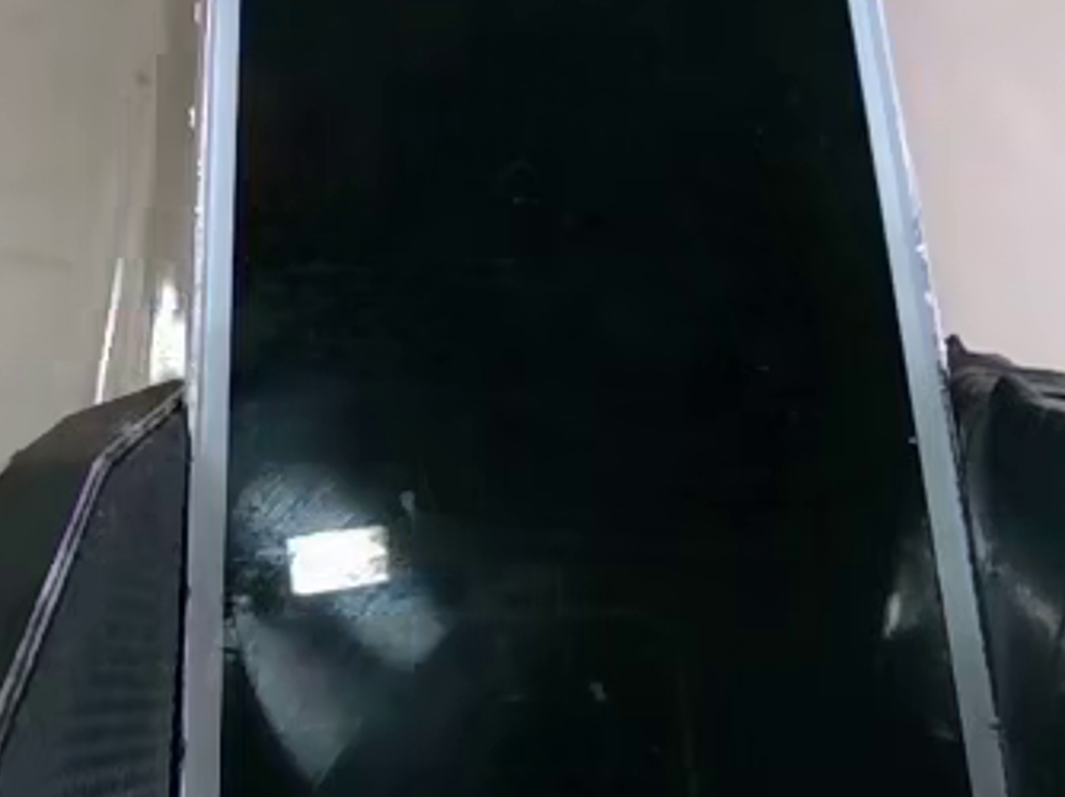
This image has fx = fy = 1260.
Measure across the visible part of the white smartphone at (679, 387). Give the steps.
True size ≈ 5.6 cm
Edge pixels: (196, 387), (942, 387)
Apparent size = 942 - 196 = 746 px
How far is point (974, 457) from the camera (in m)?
0.091
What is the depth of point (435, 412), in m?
0.092
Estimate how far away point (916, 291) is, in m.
0.097
